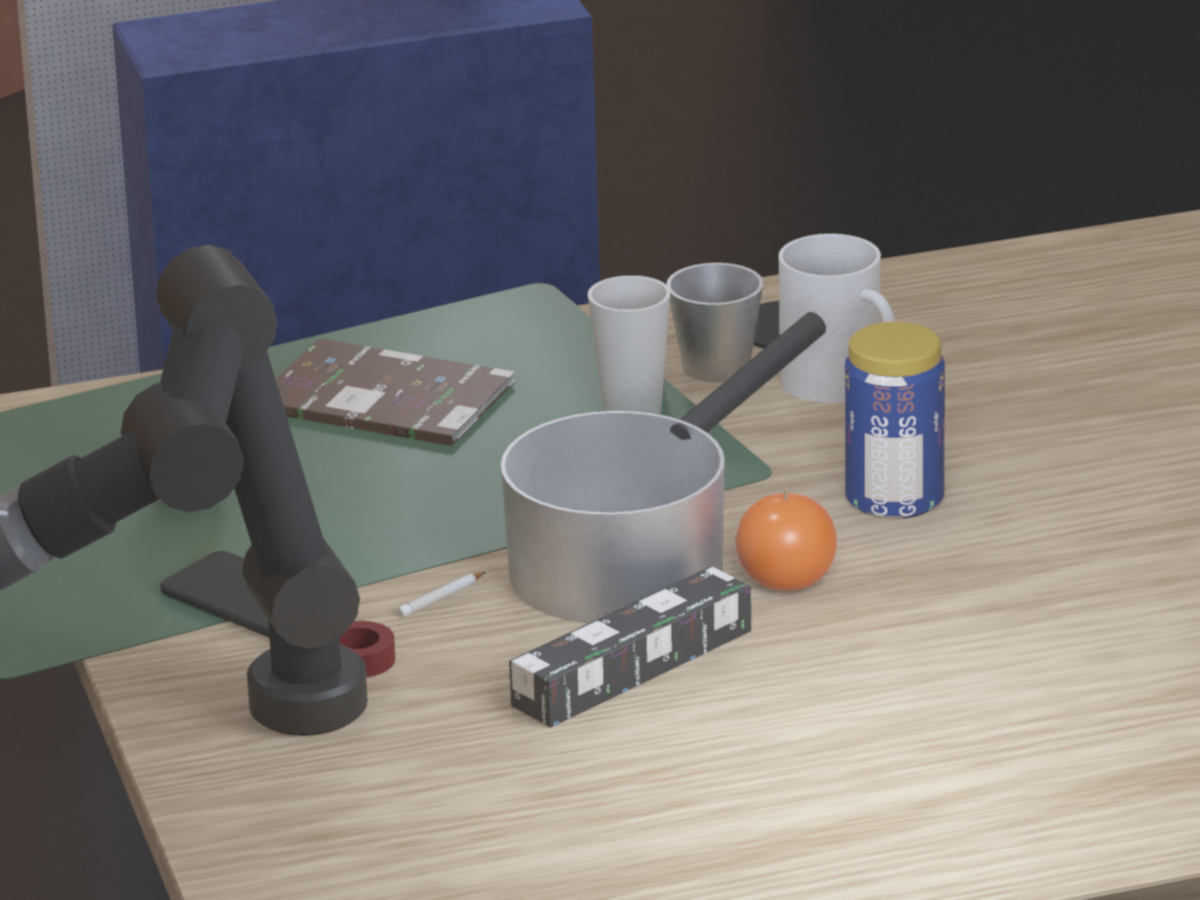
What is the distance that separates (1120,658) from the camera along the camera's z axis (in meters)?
3.530

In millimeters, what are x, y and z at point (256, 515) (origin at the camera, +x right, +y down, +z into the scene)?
(-245, 47, 3392)

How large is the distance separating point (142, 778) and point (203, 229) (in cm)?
196.5

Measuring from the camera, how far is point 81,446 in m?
3.878

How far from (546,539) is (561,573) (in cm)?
2.9

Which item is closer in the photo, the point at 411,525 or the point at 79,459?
the point at 79,459

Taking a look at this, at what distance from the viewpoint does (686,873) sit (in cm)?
328.4

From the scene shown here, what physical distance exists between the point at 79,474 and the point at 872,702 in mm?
620

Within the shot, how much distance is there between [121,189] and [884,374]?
7.112 feet

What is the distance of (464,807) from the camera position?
3368 mm

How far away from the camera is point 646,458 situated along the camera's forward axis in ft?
12.167

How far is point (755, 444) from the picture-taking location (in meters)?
3.852

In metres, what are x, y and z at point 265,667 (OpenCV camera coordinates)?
(-0.244, 0.159, 3.482)

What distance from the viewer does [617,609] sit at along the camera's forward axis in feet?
11.772

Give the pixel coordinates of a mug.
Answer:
(837,297)

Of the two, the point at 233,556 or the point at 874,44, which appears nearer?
the point at 233,556

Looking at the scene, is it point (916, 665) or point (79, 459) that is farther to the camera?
point (916, 665)

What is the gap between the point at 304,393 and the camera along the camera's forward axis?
393.2cm

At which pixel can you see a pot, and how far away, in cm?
(625, 477), 372.0 cm
